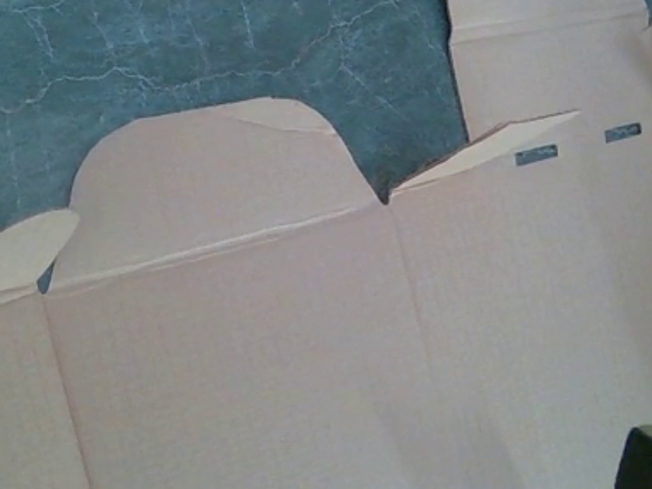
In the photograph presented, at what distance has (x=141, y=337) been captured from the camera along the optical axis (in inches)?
6.64

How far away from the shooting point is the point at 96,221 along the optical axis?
16.7 centimetres

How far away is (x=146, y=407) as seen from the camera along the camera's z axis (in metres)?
0.168

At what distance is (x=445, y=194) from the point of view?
8.56 inches

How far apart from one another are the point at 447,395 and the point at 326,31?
118mm

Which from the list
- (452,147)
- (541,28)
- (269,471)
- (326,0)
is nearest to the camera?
(269,471)

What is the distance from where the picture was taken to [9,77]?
0.161 meters

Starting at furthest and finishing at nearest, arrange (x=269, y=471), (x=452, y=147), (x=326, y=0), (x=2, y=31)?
1. (x=452, y=147)
2. (x=326, y=0)
3. (x=269, y=471)
4. (x=2, y=31)

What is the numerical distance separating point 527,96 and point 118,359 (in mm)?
164

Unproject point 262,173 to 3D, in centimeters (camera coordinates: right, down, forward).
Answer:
(-1.8, -2.0, 18.8)

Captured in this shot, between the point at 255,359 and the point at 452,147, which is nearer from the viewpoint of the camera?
the point at 255,359

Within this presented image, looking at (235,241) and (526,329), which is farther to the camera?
(526,329)

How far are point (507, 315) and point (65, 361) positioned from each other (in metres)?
0.139

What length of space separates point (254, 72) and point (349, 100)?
32mm

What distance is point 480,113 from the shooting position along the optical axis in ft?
0.753

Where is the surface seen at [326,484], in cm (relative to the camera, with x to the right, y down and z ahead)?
(0.0, 6.7, 19.1)

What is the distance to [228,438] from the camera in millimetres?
178

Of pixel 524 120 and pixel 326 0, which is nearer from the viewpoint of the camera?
pixel 326 0

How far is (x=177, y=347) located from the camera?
6.81 inches

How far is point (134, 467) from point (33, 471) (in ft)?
0.078

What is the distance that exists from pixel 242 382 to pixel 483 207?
0.098 meters

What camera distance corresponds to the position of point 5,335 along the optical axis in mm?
153

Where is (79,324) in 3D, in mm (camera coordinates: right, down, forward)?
(-60, 19, 161)
